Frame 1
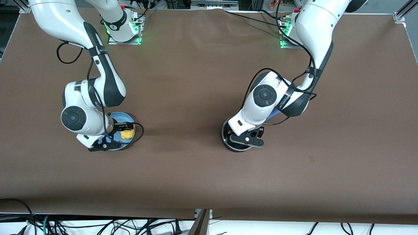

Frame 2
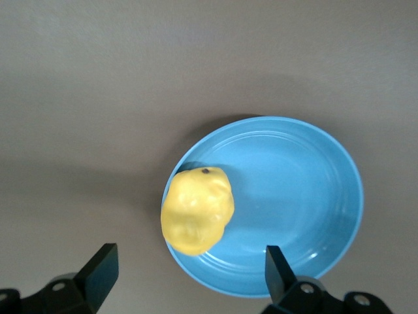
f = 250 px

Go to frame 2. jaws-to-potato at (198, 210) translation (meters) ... right 0.001, up 0.014 and forward 0.038
